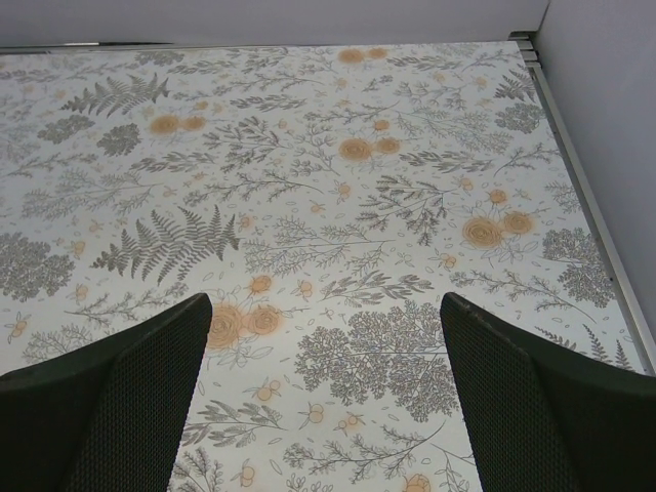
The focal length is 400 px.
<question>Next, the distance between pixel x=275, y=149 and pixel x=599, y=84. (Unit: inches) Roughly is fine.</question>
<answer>Approx. 15 in.</answer>
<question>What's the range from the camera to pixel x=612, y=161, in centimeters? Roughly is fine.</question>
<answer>Approx. 44 cm.</answer>
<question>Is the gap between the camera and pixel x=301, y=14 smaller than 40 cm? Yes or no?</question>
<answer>No.</answer>
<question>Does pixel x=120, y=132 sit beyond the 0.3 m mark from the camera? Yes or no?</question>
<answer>Yes.</answer>
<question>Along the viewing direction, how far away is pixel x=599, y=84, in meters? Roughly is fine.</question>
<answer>Approx. 0.47 m.</answer>
